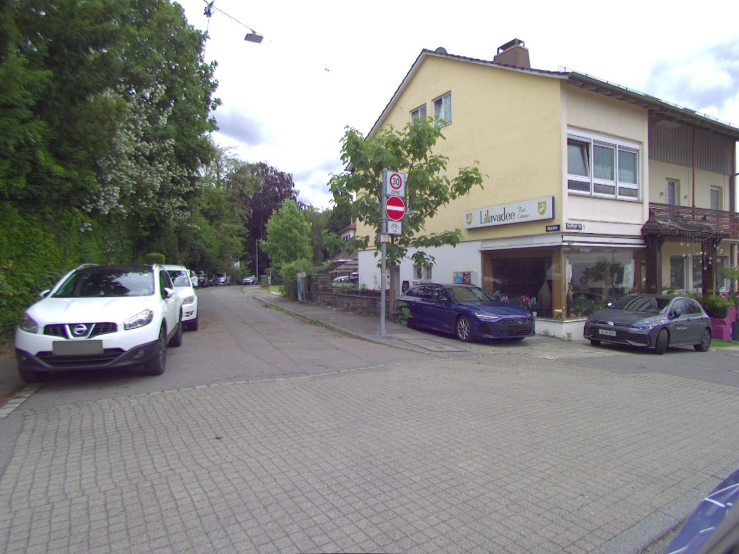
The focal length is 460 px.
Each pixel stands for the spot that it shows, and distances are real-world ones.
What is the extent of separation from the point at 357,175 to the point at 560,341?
7045mm

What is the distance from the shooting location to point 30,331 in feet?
18.4

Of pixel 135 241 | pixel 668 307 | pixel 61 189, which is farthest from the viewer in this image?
pixel 135 241

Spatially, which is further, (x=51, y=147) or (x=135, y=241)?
(x=135, y=241)

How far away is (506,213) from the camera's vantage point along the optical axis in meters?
14.5

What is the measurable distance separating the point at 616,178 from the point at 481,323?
7.14m

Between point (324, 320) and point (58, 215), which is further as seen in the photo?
point (324, 320)

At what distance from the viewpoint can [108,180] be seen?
35.2 ft

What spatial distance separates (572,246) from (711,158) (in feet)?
40.4

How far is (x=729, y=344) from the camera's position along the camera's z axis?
593 inches

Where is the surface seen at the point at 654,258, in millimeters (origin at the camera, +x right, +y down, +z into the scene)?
(9217, -569, 15247)

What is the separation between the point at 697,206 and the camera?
1709 centimetres

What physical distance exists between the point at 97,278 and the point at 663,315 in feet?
40.9

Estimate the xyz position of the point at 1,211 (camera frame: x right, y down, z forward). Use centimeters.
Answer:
(-651, -111, 783)

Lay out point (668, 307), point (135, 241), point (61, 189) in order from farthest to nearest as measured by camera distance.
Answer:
point (135, 241)
point (668, 307)
point (61, 189)

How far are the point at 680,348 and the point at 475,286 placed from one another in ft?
18.3

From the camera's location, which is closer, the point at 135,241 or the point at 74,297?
the point at 74,297

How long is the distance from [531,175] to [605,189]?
246 centimetres

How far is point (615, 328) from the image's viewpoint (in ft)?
38.2

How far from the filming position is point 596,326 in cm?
1200

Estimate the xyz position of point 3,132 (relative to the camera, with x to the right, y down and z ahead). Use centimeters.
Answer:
(-548, -207, 662)

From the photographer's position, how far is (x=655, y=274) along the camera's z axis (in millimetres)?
15267

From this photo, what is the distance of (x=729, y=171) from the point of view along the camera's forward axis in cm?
2178
